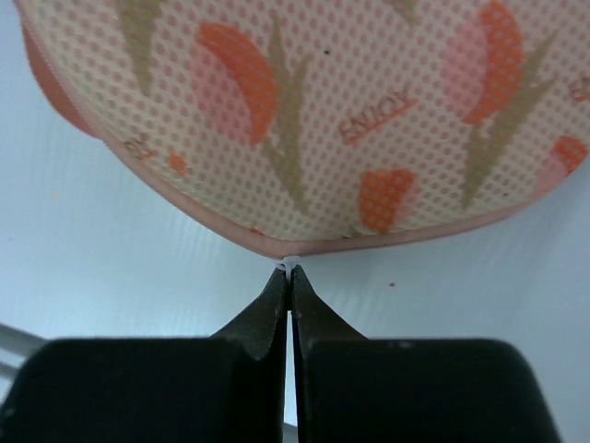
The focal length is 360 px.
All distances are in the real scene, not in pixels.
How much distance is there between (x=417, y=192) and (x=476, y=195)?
0.021 metres

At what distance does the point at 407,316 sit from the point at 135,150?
0.127 metres

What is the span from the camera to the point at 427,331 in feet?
0.521

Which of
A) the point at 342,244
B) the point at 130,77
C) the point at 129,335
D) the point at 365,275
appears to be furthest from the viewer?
the point at 129,335

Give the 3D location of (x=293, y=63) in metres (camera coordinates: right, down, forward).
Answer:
(0.000, -0.050, 0.113)

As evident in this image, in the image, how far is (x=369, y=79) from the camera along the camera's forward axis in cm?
11.6

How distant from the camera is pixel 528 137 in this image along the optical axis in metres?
0.121

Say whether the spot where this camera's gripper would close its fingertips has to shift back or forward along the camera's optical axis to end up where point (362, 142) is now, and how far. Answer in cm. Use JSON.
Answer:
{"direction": "back", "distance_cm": 2.8}

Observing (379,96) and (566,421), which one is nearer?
(379,96)

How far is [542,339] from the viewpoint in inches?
6.02

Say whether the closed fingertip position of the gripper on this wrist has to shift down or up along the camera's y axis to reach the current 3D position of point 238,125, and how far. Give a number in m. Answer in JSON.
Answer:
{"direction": "up", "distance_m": 0.052}

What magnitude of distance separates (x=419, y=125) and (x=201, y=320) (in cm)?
12.8

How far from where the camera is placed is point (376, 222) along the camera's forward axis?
0.432ft

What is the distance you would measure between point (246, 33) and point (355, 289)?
10.7 cm

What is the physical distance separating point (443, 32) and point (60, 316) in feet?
0.693

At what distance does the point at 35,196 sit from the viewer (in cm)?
16.6

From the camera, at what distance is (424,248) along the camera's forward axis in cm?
14.8

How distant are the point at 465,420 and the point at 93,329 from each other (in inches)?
7.74

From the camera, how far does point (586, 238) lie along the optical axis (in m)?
0.139

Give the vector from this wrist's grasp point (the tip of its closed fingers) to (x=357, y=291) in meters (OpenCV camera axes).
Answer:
(0.030, 0.009, 0.009)

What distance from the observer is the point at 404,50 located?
4.48 inches

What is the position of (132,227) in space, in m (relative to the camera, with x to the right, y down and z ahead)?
(-0.073, 0.002, 0.163)

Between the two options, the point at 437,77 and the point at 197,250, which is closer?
the point at 437,77

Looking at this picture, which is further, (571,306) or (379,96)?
(571,306)

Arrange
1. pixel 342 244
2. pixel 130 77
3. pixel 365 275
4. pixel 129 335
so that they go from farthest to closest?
pixel 129 335
pixel 365 275
pixel 342 244
pixel 130 77

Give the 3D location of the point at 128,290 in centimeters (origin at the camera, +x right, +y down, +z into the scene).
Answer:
(-8.0, 3.3, 17.3)

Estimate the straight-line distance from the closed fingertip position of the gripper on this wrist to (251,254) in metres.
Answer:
0.021
